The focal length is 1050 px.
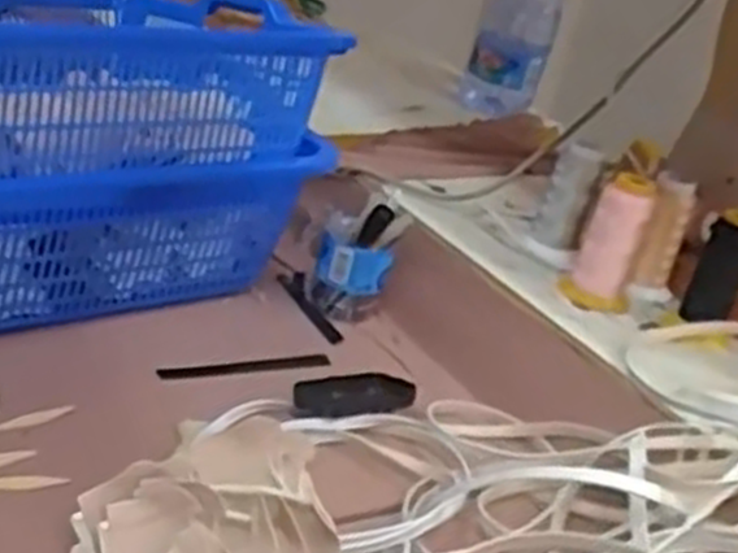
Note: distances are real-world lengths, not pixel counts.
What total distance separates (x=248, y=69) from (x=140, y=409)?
0.306 metres

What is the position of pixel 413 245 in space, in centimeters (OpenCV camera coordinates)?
(4.0, -3.0, 103.1)

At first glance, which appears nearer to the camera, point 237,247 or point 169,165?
point 169,165

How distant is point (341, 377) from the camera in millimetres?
932

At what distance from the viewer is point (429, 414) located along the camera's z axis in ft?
2.992

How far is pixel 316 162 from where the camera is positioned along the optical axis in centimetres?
97.3

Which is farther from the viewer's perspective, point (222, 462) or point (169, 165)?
point (169, 165)

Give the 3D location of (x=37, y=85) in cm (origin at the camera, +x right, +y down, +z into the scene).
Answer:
(-25.0, -14.4, 76.0)

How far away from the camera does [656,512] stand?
29.92 inches

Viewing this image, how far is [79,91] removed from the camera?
78.5 cm

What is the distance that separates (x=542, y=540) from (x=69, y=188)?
433mm

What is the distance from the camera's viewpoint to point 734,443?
2.677 ft

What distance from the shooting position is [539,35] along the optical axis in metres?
1.459

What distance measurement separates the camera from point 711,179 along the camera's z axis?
1.072m

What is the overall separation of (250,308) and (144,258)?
5.31 inches

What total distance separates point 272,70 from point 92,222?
211mm

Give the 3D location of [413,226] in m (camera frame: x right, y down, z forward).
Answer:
(0.040, -0.049, 1.027)

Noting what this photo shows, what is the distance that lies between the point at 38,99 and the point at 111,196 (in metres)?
0.110

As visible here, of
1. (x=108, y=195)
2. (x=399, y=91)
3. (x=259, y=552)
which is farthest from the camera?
(x=399, y=91)

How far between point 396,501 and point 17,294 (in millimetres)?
349

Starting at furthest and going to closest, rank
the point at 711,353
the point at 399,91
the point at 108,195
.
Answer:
the point at 399,91, the point at 711,353, the point at 108,195

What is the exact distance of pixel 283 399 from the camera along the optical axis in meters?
0.882
